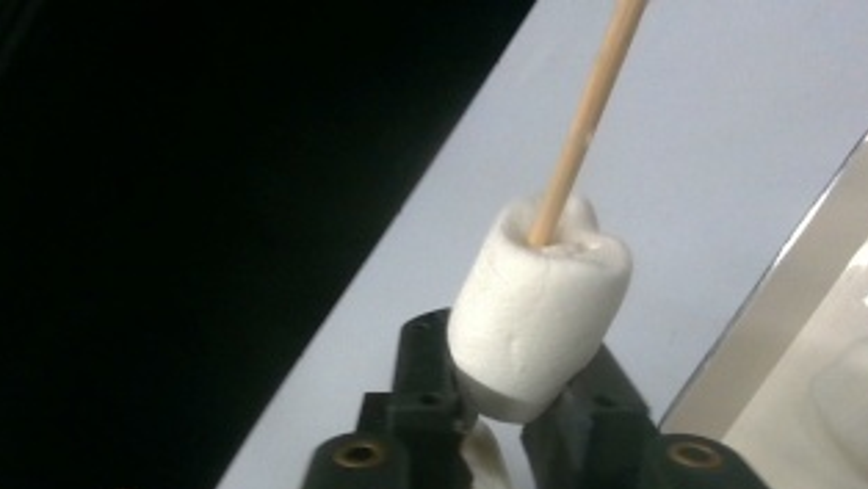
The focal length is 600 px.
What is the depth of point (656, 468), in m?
0.070
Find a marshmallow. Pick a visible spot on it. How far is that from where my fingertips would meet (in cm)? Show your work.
Where the fingertips would meet: pixel (480, 377), depth: about 11.2 cm
Marshmallow: pixel (543, 296), depth: about 8.2 cm
Ahead = object depth - fingertip depth = 8.2 - 11.2 = -3.0 cm
Right of the fingertips: about 0.6 cm
Down from the fingertips: about -1.3 cm
Total distance = sqrt(ahead^2 + right^2 + down^2) = sqrt((-3.0)^2 + 0.6^2 + (-1.3)^2) = 3.3 cm
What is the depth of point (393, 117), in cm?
87.9
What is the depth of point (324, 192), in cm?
90.2
